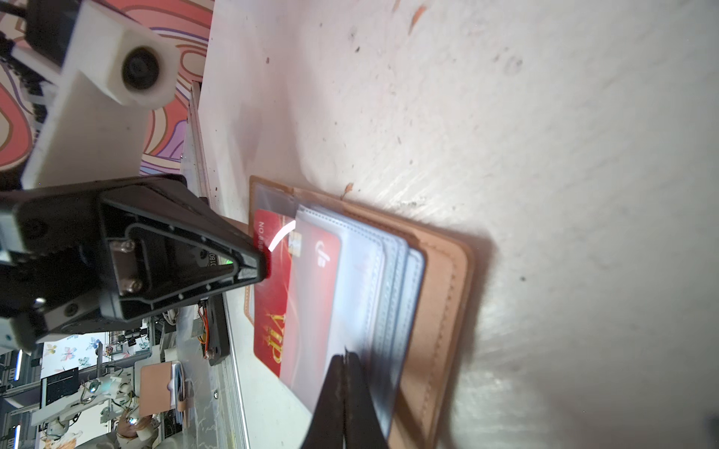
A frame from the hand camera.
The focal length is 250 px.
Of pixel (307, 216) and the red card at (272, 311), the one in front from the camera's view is pixel (307, 216).
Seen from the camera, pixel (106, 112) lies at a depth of 12.3 cm.
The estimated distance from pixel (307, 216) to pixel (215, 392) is 30.8 cm.
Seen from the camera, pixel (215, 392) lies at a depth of 30.7 cm.
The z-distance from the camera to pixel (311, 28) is 13.1 cm.
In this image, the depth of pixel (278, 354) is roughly 13.6 cm.
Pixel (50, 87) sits 10.9 cm from the camera.
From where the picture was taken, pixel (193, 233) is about 13.0 cm away.
